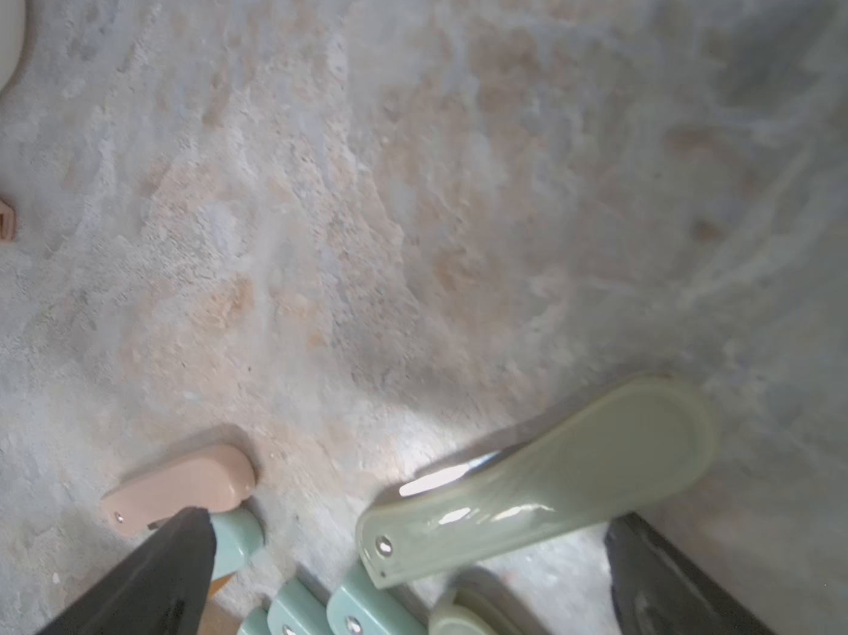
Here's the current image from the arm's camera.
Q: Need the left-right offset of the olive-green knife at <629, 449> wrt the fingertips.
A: 0.050 m right
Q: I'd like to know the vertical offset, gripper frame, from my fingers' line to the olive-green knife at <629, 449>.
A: 0.017 m up
